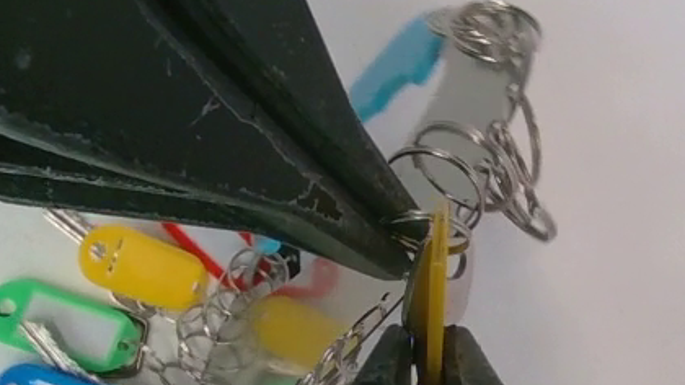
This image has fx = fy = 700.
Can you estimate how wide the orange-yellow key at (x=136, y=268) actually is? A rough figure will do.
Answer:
2 cm
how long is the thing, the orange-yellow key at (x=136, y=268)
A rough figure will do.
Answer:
4 cm
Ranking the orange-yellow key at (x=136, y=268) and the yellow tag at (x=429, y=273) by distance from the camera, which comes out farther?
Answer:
the orange-yellow key
